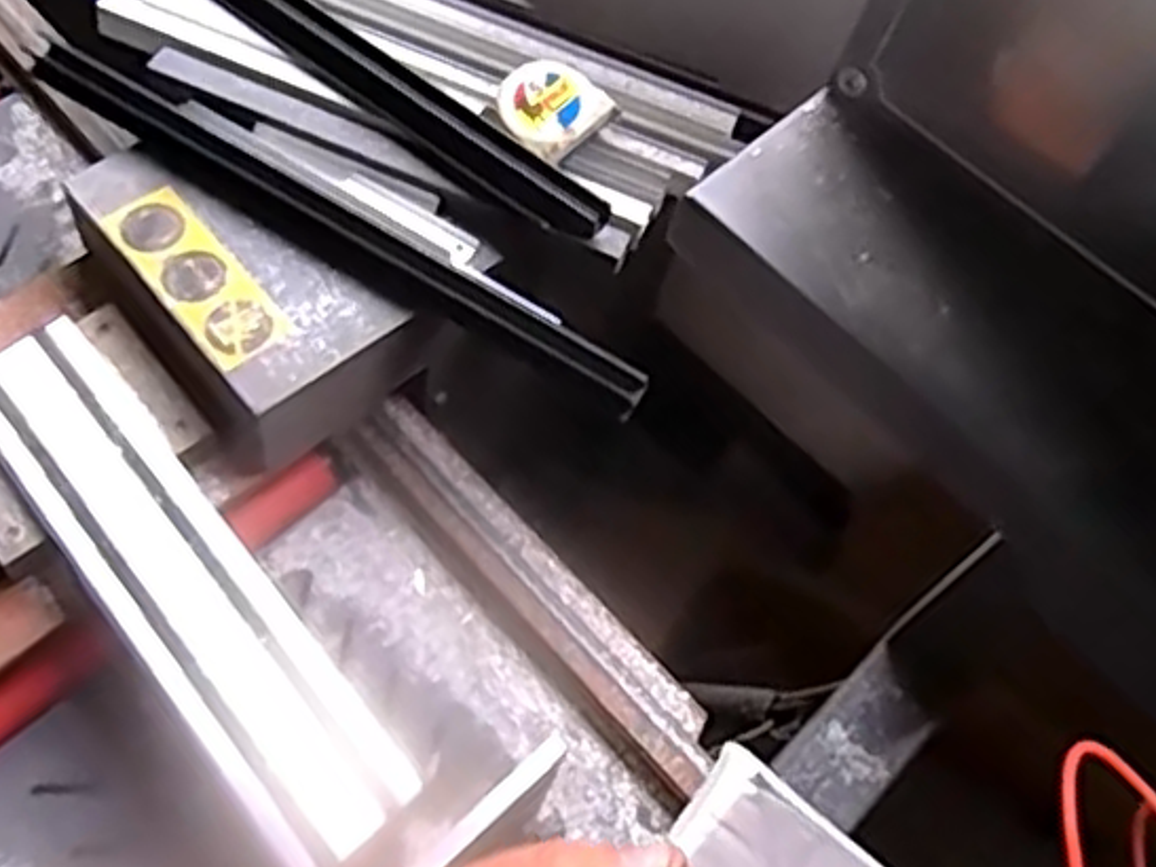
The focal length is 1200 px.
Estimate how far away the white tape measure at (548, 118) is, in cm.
80.8
